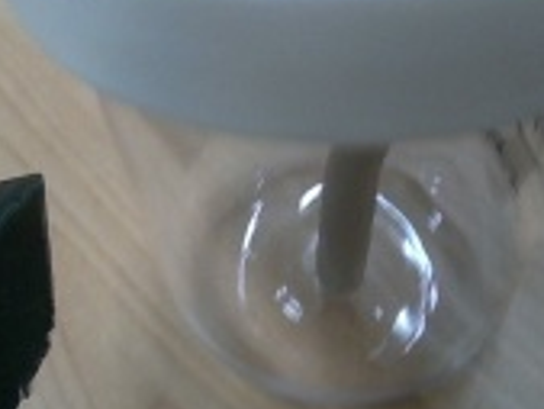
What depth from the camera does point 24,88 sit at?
0.20m

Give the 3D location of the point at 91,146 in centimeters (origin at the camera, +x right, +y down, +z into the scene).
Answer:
(-4.7, -1.5, 18.3)

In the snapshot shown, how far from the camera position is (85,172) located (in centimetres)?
17.7

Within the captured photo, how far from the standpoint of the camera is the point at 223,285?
14.9 cm

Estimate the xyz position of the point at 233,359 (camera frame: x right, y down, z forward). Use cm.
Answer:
(-0.8, 3.1, 14.1)

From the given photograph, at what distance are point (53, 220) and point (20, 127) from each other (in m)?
0.04

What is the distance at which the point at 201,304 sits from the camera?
147 millimetres

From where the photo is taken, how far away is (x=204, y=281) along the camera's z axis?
15.0 centimetres

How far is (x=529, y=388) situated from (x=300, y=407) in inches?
1.74

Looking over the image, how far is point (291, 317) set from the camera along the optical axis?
0.14 m

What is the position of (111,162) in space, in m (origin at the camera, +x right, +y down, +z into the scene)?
(-0.041, -0.011, 0.179)

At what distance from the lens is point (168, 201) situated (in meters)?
0.16

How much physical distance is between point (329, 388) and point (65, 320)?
58 millimetres

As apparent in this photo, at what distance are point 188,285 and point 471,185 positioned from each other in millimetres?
71

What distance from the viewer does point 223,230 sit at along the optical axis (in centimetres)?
15.6

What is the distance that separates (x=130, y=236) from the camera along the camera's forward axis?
164mm

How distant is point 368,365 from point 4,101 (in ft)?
0.41
